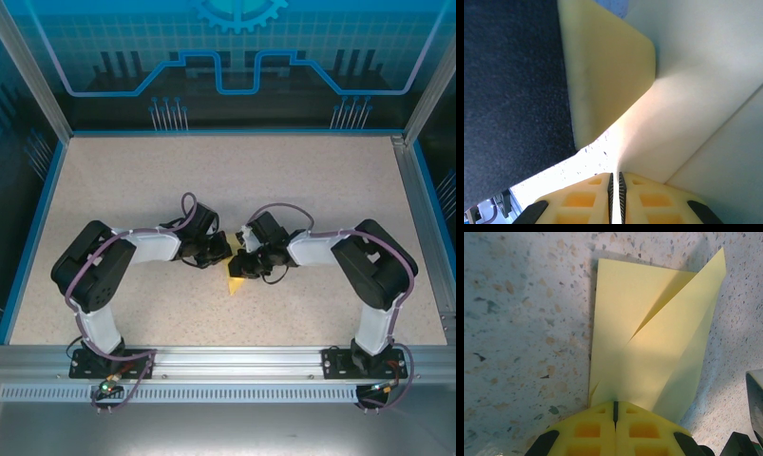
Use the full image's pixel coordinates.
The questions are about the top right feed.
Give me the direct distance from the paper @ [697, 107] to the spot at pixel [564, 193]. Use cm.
Straight line: 5.7 cm.

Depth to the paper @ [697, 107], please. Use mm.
61 mm.

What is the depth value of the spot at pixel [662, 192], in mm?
Roughly 68 mm.

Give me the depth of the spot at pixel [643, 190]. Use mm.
Close to 69 mm.

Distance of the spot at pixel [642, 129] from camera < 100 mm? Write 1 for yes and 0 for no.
1

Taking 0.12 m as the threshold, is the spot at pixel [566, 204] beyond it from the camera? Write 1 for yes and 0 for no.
0

